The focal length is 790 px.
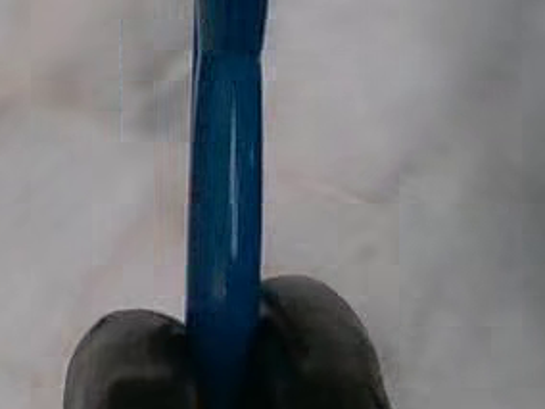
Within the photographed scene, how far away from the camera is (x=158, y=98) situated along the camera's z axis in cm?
70.0

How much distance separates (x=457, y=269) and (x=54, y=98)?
383mm

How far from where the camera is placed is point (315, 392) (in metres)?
0.071

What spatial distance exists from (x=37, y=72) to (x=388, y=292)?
37.2 cm

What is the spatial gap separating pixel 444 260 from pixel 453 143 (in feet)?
0.331

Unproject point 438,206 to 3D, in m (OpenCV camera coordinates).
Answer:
(0.138, 0.004, 0.690)

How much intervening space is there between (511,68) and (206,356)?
2.206 feet

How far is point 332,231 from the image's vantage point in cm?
68.5

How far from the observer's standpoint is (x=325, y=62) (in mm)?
710

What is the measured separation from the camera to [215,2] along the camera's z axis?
93 mm

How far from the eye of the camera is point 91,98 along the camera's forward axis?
703 millimetres

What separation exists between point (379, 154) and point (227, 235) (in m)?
0.616

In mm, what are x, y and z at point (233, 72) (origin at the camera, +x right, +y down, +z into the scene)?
(-5, -15, 94)

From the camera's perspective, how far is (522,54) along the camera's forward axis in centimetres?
71.6

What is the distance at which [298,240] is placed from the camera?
68.2 centimetres

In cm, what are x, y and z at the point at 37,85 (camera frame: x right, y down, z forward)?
(-21.5, -10.9, 71.1)

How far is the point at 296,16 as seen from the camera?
717 mm
